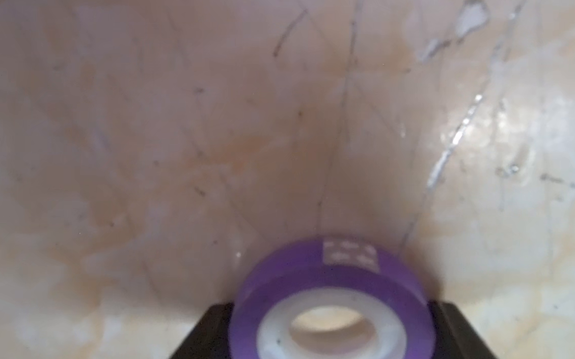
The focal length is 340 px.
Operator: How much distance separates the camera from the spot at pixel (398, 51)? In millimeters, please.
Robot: 59 mm.
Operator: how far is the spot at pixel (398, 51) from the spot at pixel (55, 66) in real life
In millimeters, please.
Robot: 64 mm.
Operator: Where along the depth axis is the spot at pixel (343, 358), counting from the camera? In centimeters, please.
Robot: 9.8 cm.
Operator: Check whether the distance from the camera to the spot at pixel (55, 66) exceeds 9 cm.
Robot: No.
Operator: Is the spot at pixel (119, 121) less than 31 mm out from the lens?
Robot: No.
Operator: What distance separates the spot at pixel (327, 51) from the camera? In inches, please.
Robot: 2.4 in.
